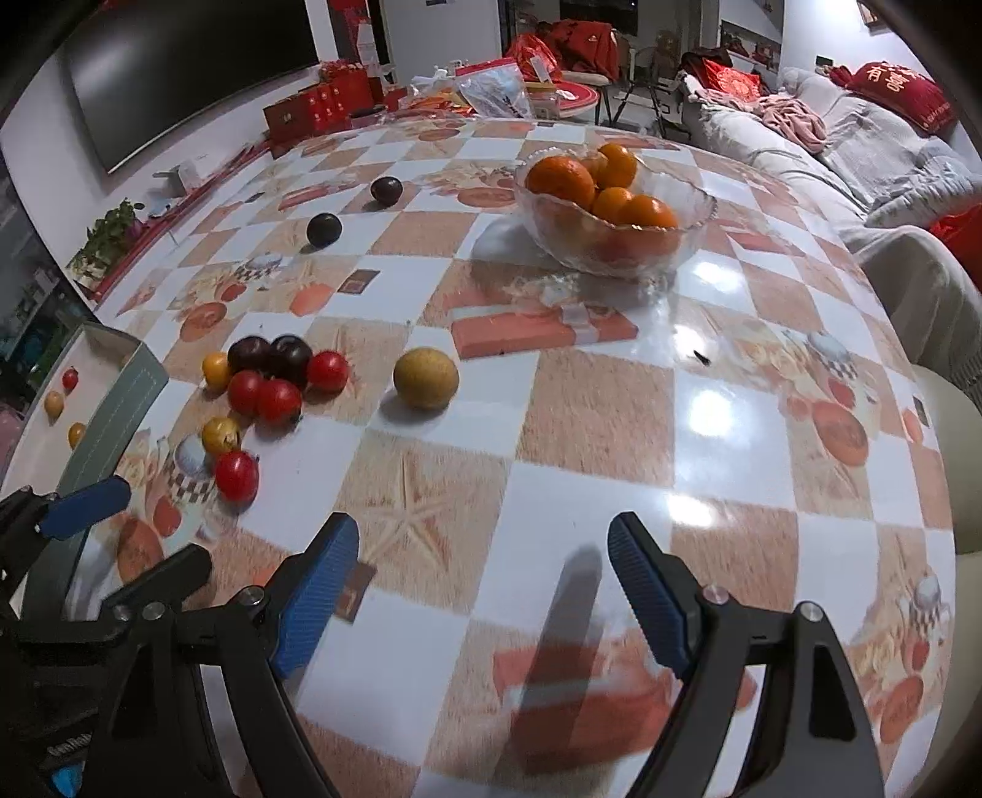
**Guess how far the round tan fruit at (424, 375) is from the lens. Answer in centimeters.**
14.9 cm or so.

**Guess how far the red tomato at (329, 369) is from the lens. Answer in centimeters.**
16.3 cm or so.

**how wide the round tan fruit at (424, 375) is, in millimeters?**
Probably around 27 mm.

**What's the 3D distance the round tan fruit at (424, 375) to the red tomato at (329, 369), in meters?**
My estimate is 0.050 m.

